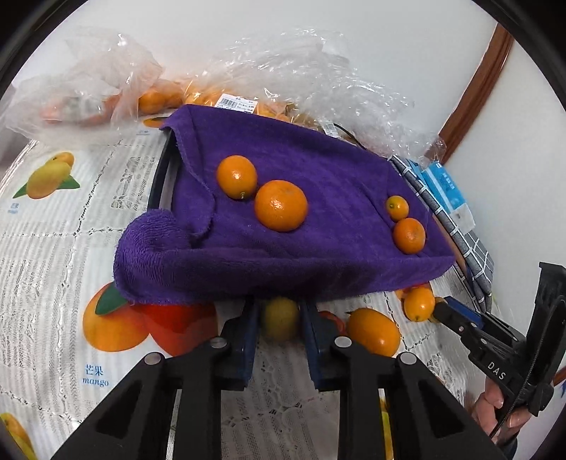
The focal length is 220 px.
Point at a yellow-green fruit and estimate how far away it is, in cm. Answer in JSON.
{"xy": [279, 321], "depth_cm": 10.7}
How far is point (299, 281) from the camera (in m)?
0.116
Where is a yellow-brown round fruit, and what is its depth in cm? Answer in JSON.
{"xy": [370, 328], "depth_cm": 12.1}
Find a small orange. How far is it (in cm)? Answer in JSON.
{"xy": [282, 206], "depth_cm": 14.8}
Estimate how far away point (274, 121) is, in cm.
23.6
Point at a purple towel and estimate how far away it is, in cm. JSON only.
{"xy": [181, 265], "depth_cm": 8.9}
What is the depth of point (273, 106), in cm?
28.2
